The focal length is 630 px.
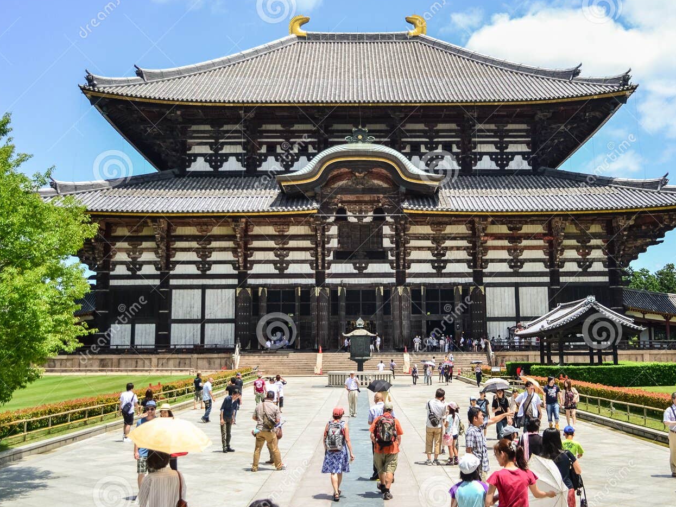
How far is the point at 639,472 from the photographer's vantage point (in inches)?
497

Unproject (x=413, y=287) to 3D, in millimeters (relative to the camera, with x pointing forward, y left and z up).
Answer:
(41458, -5023, -2256)

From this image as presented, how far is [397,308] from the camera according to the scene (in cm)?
4047

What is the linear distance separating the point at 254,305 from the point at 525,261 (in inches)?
713

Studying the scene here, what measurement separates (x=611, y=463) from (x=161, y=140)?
40.5 m

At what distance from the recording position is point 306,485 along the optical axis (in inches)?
470

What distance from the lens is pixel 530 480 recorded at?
6868 mm

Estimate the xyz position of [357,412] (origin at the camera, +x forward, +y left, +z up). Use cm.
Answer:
(2311, -73, -588)

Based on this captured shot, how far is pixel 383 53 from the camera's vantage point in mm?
55063

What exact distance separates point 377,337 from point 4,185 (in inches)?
1093

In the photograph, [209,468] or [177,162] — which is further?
[177,162]

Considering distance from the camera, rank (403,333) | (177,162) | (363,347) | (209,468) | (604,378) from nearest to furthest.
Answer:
(209,468), (604,378), (363,347), (403,333), (177,162)

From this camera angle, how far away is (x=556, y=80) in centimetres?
4641

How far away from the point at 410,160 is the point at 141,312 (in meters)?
20.8

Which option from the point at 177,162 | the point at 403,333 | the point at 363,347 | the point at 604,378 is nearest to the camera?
the point at 604,378

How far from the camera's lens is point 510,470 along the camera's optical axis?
690cm

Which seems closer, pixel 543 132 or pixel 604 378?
pixel 604 378

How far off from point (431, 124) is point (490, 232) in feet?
31.4

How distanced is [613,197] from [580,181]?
399 centimetres

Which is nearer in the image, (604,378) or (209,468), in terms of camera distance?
(209,468)

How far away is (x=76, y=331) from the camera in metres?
14.6

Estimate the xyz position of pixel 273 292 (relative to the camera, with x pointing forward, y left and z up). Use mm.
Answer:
(41969, 4302, -2632)

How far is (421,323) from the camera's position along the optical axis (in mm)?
41376
